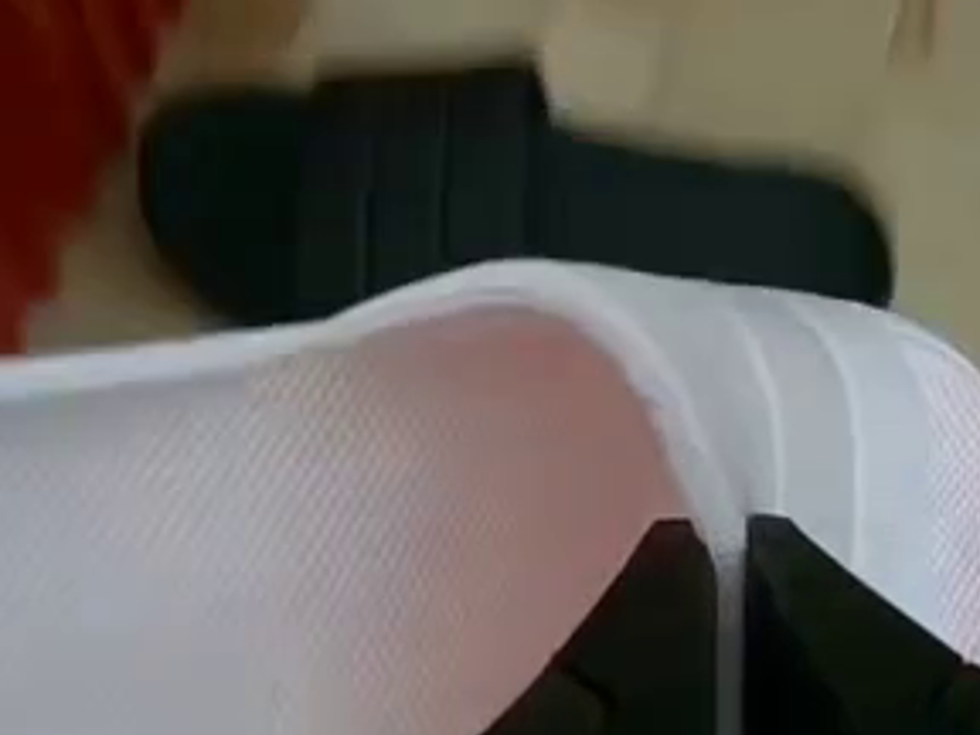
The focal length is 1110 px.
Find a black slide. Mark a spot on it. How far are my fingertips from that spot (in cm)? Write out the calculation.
Where the fingertips would meet: pixel (684, 571), depth ≈ 11.0 cm
Black slide: pixel (335, 192), depth ≈ 35.6 cm
Forward = object depth - fingertip depth = 35.6 - 11.0 = 24.6 cm
Right of the fingertips ≈ -9.0 cm
Down from the fingertips ≈ -7.9 cm
Total distance = √(forward² + right² + down²) = √(24.6² + (-9.0)² + (-7.9)²) = 27.4 cm
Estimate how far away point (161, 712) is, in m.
0.15
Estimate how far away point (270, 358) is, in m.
0.14
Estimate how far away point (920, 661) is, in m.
0.07
